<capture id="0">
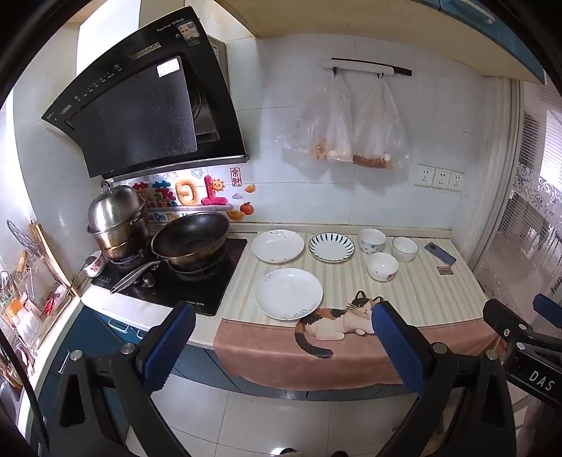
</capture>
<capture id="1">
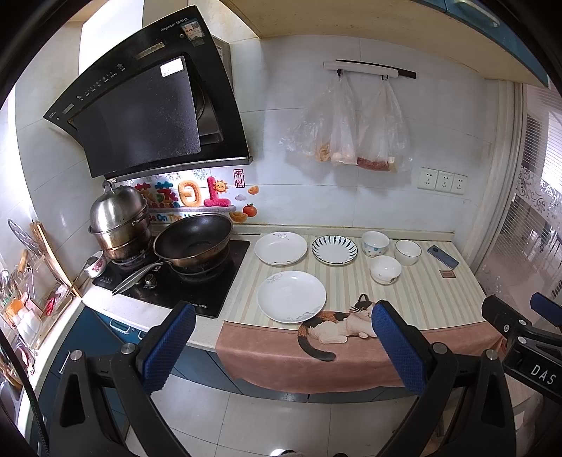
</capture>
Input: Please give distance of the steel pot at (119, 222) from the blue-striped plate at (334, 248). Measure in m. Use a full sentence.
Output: From the steel pot at (119, 222) to the blue-striped plate at (334, 248) it is 0.86 m.
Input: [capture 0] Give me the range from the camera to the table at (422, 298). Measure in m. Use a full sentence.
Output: The table at (422, 298) sits 0.59 m from the camera.
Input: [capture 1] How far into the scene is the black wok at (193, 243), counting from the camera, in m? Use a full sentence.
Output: Looking through the camera, the black wok at (193, 243) is about 0.79 m away.
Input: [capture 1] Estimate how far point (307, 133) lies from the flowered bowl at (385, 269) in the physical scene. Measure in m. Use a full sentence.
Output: Taking depth into account, the flowered bowl at (385, 269) and point (307, 133) are 0.53 m apart.
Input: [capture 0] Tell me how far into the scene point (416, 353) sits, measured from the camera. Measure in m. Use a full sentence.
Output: The range from the camera to point (416, 353) is 0.07 m.
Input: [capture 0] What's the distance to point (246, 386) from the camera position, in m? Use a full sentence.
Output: The camera sees point (246, 386) at a depth of 0.81 m.
